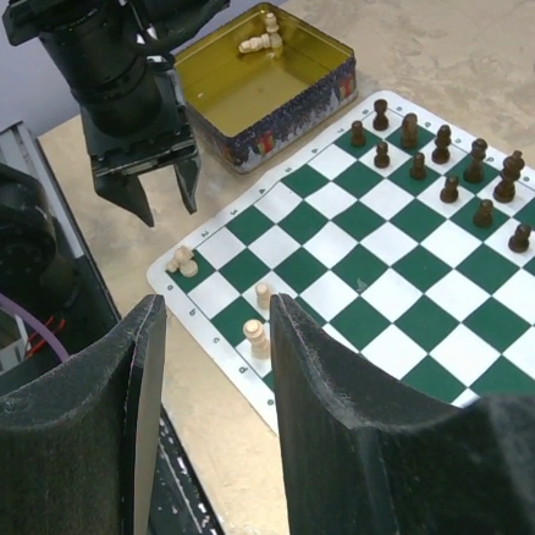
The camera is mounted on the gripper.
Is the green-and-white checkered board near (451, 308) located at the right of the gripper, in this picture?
Yes
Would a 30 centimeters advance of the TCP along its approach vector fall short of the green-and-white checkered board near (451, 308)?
No
